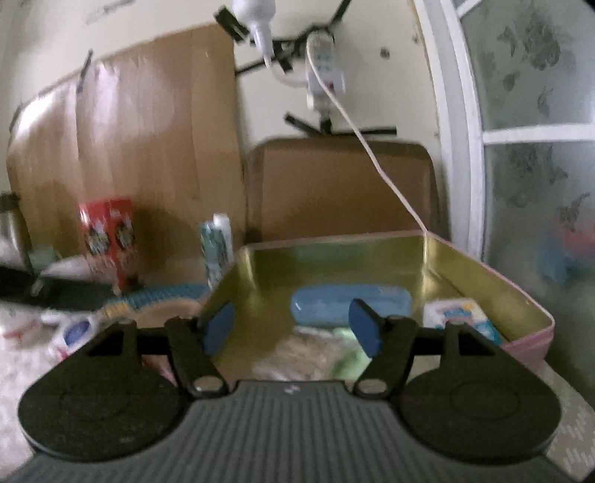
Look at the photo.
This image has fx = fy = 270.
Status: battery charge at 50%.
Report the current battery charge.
The battery charge is at 50%.
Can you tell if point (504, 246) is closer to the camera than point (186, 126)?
yes
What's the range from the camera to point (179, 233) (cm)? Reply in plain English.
I'd estimate 52.9cm.
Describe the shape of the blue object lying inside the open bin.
It is long and low with rounded ends.
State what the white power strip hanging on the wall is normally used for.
Supplying power to plugged-in devices
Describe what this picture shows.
A gripper's black fingers point toward an open bin holding a few items, with containers to the left, brown panels against the wall behind and a frosted glass panel with a floral pattern on the right.
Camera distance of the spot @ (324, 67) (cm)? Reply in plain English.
42.3cm, roughly.
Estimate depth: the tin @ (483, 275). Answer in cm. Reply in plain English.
Close to 25.3cm.
